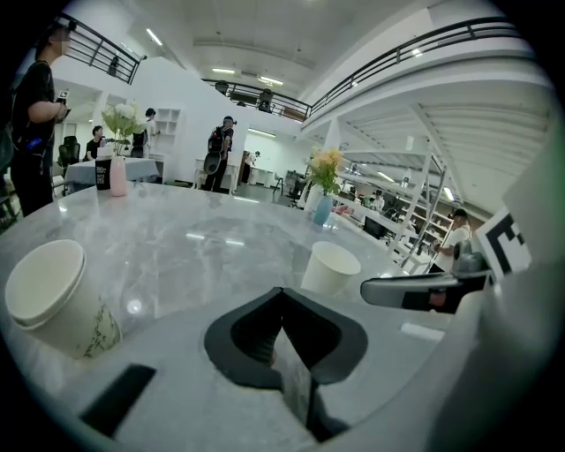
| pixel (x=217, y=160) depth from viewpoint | 2.48 m |
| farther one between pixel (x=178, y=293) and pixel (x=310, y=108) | pixel (x=310, y=108) |
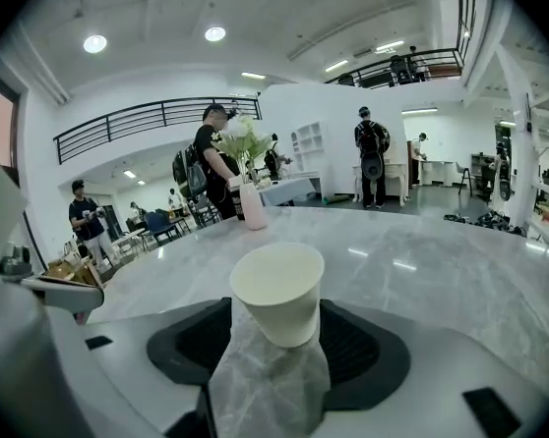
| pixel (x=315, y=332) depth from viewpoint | 0.11 m |
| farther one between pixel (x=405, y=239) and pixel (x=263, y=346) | pixel (x=405, y=239) |
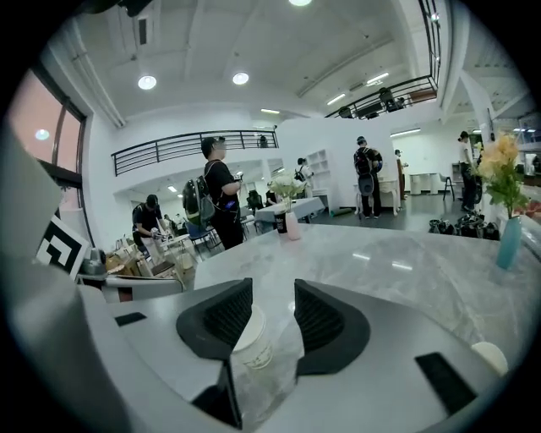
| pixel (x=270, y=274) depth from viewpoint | 0.37 m |
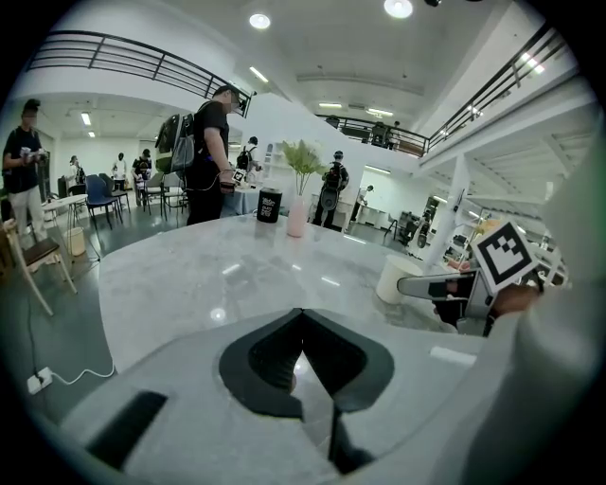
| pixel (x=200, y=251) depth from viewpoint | 0.26 m |
